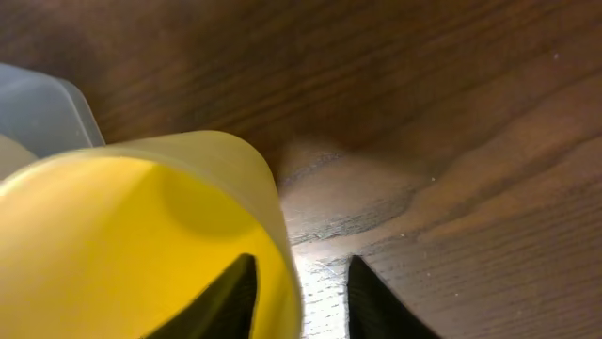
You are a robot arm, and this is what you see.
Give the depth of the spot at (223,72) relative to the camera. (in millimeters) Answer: Roughly 142 millimeters
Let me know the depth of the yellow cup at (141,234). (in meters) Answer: Roughly 0.117 meters
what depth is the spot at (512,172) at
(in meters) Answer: Roughly 0.136 meters
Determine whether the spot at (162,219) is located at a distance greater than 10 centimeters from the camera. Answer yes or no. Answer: Yes
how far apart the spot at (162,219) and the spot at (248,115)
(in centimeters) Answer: Roughly 6.0 centimeters
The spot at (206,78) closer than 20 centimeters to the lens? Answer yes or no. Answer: Yes
